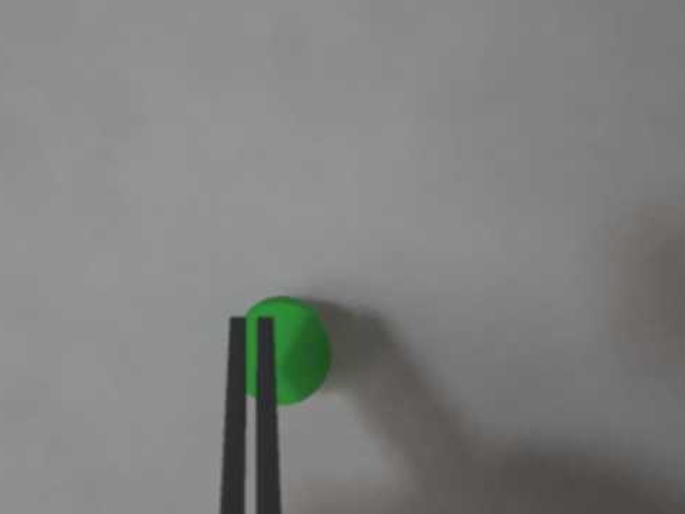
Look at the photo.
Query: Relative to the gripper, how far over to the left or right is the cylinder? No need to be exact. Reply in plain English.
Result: The left/right gap between the gripper fingers and the cylinder measures 9 millimetres to the right.
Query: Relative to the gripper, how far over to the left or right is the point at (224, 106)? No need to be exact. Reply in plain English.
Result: The left/right gap between the gripper fingers and the point at (224, 106) measures 7 millimetres to the left.
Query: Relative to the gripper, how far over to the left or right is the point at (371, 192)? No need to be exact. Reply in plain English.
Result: The left/right gap between the gripper fingers and the point at (371, 192) measures 30 millimetres to the right.
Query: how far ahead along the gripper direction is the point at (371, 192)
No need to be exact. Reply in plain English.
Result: Looking down the gripper's axis, the fingertips are behind the point at (371, 192) by 51 millimetres.
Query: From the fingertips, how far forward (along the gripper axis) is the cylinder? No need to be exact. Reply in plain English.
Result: The remaining forward travel before the fingers are even with the cylinder is 14 millimetres.
